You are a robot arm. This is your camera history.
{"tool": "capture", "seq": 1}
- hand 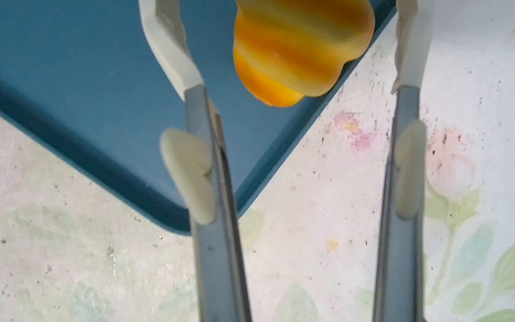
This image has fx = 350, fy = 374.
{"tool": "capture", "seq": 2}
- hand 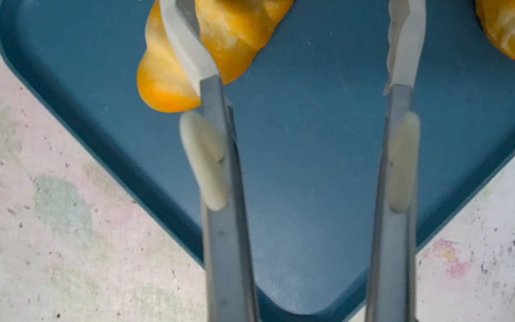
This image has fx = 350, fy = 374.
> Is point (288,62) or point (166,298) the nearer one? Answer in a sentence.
In the comparison between point (288,62) and point (166,298), the closer to the camera is point (288,62).
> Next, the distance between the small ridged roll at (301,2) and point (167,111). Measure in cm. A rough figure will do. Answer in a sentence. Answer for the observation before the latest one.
The Euclidean distance from the small ridged roll at (301,2) to point (167,111) measures 10 cm.
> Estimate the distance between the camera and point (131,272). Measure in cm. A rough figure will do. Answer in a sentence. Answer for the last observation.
The estimated depth of point (131,272) from the camera is 25 cm.
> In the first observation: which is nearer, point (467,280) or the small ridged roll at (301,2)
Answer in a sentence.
Weighing point (467,280) against the small ridged roll at (301,2) for camera distance, the nearer is the small ridged roll at (301,2).
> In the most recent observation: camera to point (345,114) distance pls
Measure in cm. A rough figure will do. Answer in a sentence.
The distance from the camera to point (345,114) is 21 cm.
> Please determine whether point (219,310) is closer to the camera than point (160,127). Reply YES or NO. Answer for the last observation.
YES
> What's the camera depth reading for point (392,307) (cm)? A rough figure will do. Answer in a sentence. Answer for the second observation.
Point (392,307) sits 7 cm from the camera.
